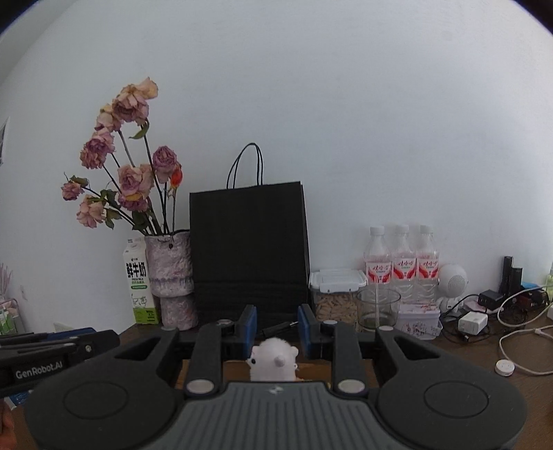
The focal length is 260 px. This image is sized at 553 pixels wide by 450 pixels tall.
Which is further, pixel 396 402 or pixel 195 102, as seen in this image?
pixel 195 102

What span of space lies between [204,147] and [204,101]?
0.446 ft

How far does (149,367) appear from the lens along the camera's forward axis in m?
0.061

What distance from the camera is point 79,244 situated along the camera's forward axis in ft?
2.497

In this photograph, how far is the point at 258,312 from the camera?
534mm

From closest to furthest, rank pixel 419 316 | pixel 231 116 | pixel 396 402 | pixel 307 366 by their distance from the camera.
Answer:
pixel 396 402 < pixel 307 366 < pixel 419 316 < pixel 231 116

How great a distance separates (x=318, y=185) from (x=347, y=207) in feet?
0.280

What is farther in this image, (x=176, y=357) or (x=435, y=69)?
(x=435, y=69)

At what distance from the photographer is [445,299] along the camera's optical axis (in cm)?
51.6

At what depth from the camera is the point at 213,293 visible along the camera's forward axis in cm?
54.9

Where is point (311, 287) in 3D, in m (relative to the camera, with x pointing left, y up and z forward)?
(-0.070, -0.076, 0.511)

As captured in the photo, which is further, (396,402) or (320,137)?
(320,137)

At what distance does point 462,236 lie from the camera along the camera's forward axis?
531 mm

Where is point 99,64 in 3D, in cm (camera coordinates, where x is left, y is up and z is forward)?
(70.7, 74.1, 63.0)

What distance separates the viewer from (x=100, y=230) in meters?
0.727

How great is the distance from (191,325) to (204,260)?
188 millimetres

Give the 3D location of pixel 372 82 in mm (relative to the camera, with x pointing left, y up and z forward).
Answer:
(-240, 420, 511)

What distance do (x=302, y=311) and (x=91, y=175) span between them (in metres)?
0.925

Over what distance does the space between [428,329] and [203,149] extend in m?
0.681

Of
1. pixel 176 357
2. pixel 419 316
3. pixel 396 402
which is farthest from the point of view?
pixel 419 316

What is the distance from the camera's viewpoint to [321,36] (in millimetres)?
506

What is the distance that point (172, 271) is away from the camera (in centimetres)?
55.8
